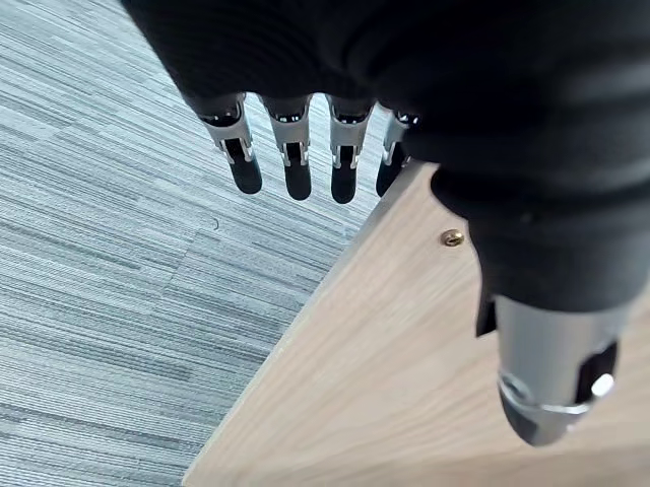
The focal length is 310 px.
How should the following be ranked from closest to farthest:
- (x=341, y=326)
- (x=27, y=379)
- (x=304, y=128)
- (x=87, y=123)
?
(x=304, y=128) < (x=341, y=326) < (x=27, y=379) < (x=87, y=123)

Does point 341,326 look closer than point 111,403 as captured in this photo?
Yes

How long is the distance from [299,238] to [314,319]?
91.5 cm

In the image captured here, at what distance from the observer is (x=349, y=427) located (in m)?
0.269

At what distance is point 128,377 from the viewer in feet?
1.934

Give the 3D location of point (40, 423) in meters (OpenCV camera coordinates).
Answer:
(-0.474, 0.278, 0.490)

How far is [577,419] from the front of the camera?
6.5 centimetres

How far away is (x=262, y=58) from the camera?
61 mm

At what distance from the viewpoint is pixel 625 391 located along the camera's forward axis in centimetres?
17.9

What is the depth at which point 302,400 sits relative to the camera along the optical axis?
0.258 m

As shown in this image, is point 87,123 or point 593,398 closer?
point 593,398

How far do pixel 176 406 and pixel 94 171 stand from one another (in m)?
0.712

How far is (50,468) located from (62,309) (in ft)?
0.938

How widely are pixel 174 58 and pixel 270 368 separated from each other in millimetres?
221

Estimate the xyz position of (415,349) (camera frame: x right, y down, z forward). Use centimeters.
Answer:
(5.0, 6.1, 19.2)

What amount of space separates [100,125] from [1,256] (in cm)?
60.1

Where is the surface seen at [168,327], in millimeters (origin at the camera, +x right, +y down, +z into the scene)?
(-370, 169, 687)

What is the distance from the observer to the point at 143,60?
150.0cm

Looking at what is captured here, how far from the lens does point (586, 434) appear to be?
21.2 centimetres

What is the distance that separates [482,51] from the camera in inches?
1.67

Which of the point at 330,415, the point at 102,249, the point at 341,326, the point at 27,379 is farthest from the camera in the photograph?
the point at 102,249

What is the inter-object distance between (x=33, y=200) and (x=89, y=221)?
0.429ft
